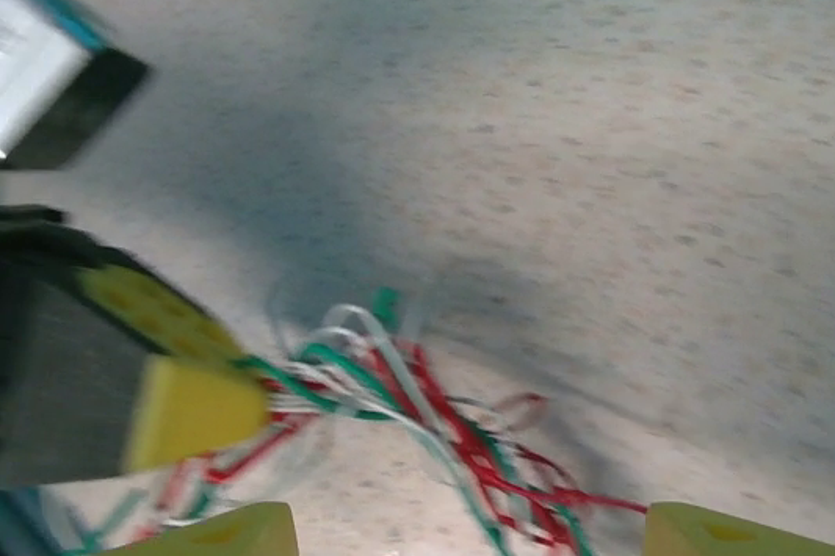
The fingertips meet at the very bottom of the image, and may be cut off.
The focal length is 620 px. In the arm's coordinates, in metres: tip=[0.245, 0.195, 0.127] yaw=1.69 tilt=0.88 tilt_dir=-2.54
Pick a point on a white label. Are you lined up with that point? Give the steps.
White label: pixel (0, 57)
Spot straight below the gripper: (652, 511)
Gap right in the picture ≈ -0.099 m
Gap up in the picture ≈ 0.100 m
Picture right, in the arm's axes = (cos(yaw), sin(yaw)) = (cos(1.69), sin(1.69)) = (-0.119, 0.993)
Picture up, in the arm's axes = (-sin(yaw), cos(yaw)) = (-0.993, -0.119)
Move = gap right × picture right + gap up × picture up = -0.099 × (-0.119, 0.993) + 0.100 × (-0.993, -0.119) = (-0.088, -0.110) m
Target = tip + move = (0.245, 0.195) + (-0.088, -0.110) = (0.157, 0.085) m
Distance to move = √((-0.088)² + (-0.110)²) = 0.141 m
Lined up (within 0.02 m)? 0.141 ≥ 0.02, so no
